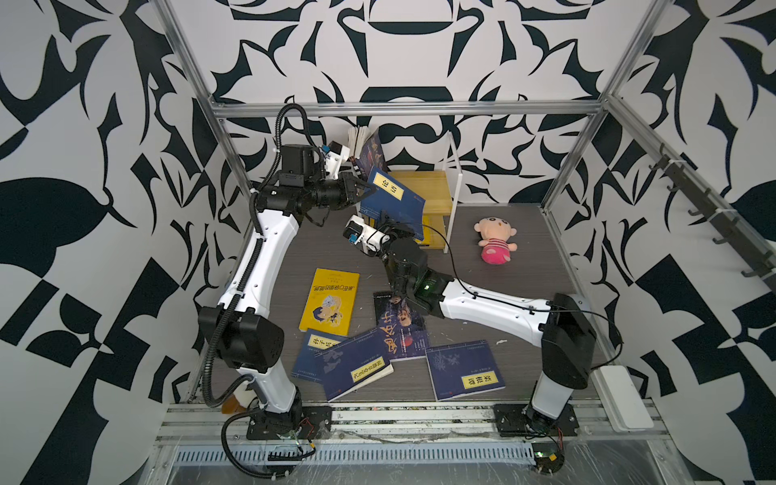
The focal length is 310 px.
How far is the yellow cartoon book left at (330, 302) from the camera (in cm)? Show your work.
Actual size ~ 15.0 cm
Endpoints: (307, 298), (354, 305)
Apparent size = sqrt((354 - 307)**2 + (305 - 298)**2) = 48 px
Distance from the camera = focal length * actual size / apparent size = 310 * 15.0 / 48 = 96.9 cm
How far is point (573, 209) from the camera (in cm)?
110.8
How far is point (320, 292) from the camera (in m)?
0.97
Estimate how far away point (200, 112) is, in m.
0.94
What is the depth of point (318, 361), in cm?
84.1
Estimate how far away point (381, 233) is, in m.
0.65
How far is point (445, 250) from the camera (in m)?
1.07
